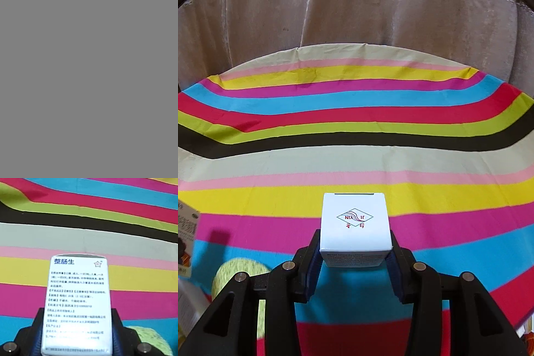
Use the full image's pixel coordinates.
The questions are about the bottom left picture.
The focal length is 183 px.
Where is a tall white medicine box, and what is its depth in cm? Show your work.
Position in the image: (77, 305)
Edge pixels: (44, 305), (110, 308)
Apparent span = sqrt((110 - 44)^2 + (308 - 305)^2) = 66 px
True span ≈ 3.8 cm
Depth = focal length * true span / apparent span = 183 * 3.8 / 66 = 10.5 cm
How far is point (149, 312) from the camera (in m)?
0.208
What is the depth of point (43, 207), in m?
0.343
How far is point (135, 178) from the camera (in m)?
0.467
